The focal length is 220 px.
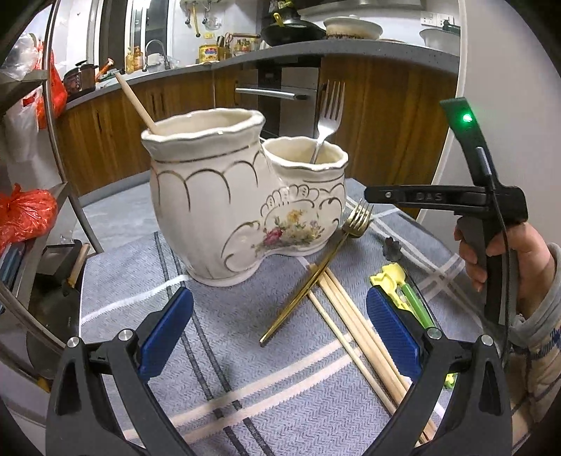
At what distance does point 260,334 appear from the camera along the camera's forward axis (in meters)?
0.151

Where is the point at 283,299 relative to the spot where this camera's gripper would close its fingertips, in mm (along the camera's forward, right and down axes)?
(46, 5, 23)

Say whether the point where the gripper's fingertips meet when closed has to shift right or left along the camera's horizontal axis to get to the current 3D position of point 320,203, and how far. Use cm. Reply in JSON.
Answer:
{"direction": "right", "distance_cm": 3.4}

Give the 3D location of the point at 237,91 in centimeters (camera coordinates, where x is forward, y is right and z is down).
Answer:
(87.7, -19.4, -67.0)

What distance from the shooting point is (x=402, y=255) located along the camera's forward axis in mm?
218

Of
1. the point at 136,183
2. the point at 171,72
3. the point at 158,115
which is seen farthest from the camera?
the point at 136,183

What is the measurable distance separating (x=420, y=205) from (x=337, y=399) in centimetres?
16.1

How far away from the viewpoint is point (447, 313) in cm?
15.5

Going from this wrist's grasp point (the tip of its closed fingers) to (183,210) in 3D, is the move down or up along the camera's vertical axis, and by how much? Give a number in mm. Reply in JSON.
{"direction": "up", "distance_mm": 46}

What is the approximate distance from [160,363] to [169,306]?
0.028 meters

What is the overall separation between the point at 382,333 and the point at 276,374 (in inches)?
3.22

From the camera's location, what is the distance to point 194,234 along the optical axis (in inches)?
5.08

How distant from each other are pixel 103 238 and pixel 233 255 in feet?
3.952

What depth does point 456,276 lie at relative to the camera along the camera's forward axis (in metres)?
0.189

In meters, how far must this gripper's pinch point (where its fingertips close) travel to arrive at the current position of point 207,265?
0.056

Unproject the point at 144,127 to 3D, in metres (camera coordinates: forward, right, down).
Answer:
(1.122, -0.885, -0.686)

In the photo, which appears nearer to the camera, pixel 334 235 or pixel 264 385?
pixel 264 385

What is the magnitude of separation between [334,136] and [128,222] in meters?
1.133

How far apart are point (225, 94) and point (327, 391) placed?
1.409 meters

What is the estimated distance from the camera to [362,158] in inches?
20.20

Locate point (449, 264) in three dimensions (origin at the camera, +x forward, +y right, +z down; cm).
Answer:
(20.4, 21.4, 4.3)

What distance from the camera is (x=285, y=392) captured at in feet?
0.380

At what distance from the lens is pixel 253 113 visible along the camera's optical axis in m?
0.135

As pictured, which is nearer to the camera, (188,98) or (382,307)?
(382,307)

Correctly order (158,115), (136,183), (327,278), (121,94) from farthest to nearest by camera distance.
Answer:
(136,183)
(158,115)
(121,94)
(327,278)

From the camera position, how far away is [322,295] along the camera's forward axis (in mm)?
182

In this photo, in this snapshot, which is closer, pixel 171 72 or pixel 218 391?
pixel 218 391
